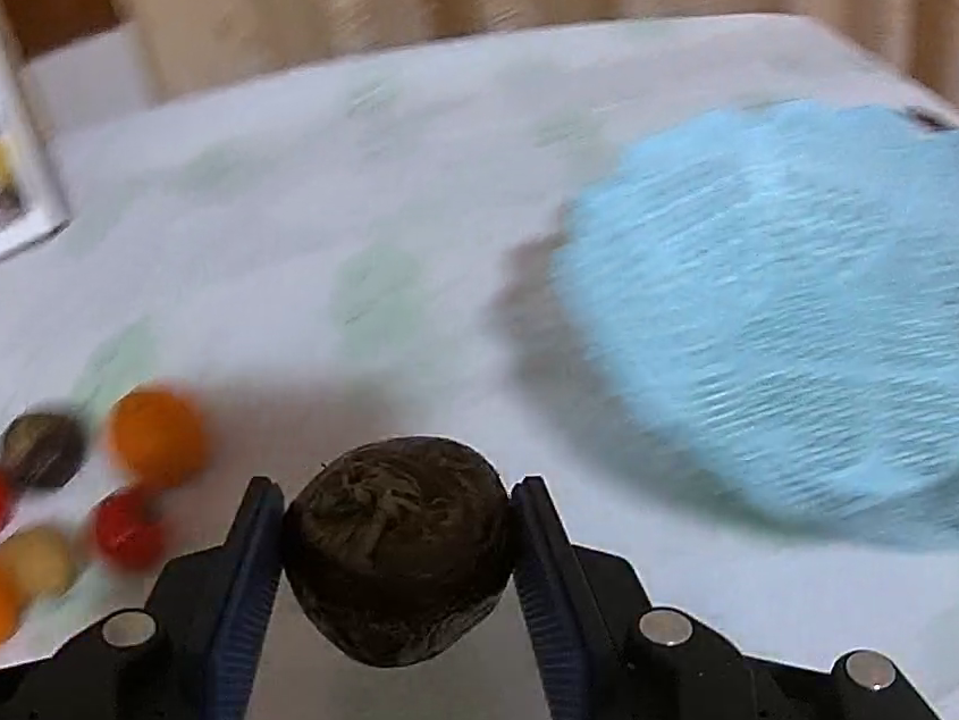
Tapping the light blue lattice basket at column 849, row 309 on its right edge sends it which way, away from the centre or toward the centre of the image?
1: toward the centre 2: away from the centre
1
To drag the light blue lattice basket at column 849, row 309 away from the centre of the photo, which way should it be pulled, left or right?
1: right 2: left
1
